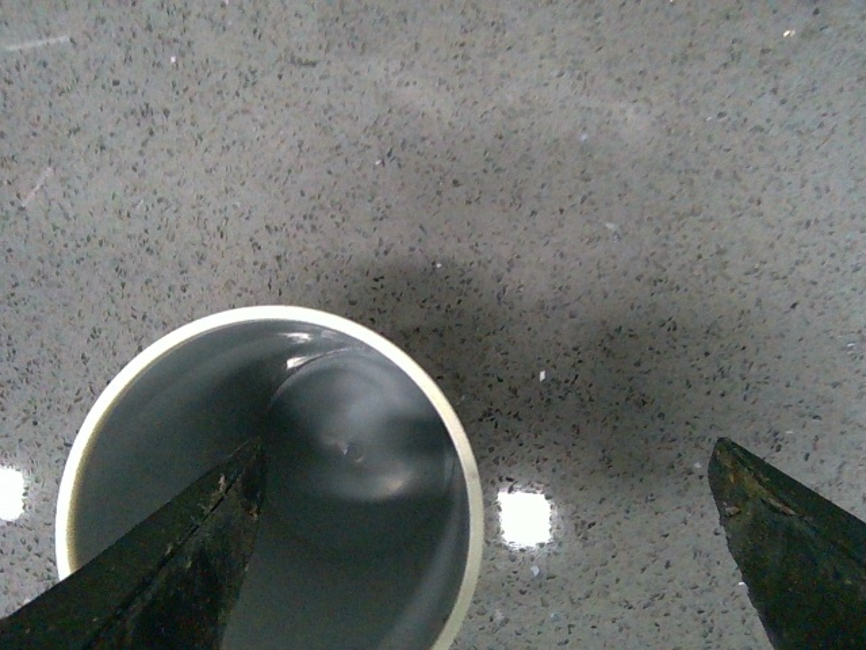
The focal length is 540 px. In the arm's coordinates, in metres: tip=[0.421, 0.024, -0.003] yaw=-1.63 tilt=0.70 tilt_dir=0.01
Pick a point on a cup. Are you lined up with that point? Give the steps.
Cup: pixel (351, 448)
Where the gripper would land if lowered vertically: (475, 452)
Offset right in the image ≈ -0.041 m
Offset up in the image ≈ -0.004 m
Image right, in the arm's axes = (cos(yaw), sin(yaw)) = (cos(-1.63), sin(-1.63)) = (-0.059, -0.998)
Image up, in the arm's axes = (-sin(yaw), cos(yaw)) = (0.998, -0.059)
Move = offset right · image right + offset up · image up = -0.041 · (-0.059, -0.998) + (-0.004) · (0.998, -0.059) = (-0.002, 0.041) m
New position = tip + move = (0.421, 0.024) + (-0.002, 0.041) = (0.419, 0.065) m
Distance to move = √((-0.002)² + 0.041²) = 0.041 m
Lined up (within 0.02 m)? 0.041 ≥ 0.02, so no
